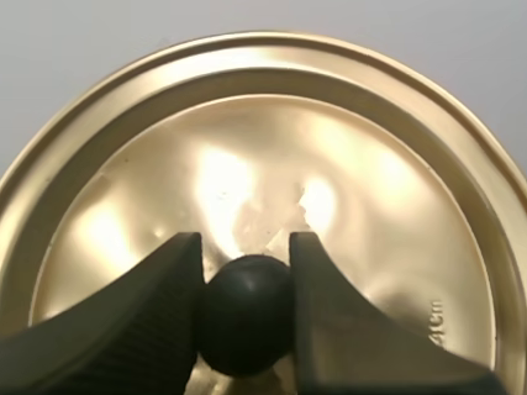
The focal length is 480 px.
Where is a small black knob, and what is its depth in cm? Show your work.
Pixel: (243, 325)
Edges: (243, 257), (243, 375)
Span in the image = 375 - 257 = 118 px
True span ≈ 2.7 cm
Depth = focal length × true span / span in the image = 480 × 2.7 / 118 = 11.0 cm
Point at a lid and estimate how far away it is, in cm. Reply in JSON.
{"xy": [248, 138], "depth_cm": 14.6}
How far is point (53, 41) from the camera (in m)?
0.21
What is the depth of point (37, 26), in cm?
21.2
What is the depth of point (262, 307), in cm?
11.2
